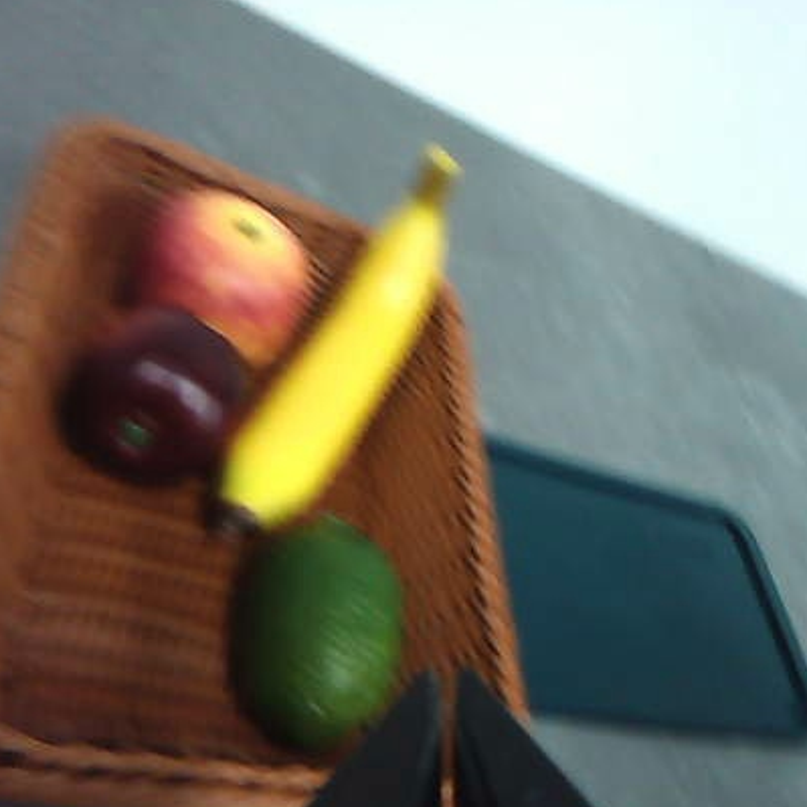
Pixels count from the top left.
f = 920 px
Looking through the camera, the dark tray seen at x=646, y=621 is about 49 cm away.
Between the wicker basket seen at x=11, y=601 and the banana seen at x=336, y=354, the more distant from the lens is the banana.
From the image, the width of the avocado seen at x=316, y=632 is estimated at 6 cm.
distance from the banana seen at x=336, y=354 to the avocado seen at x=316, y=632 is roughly 13 cm
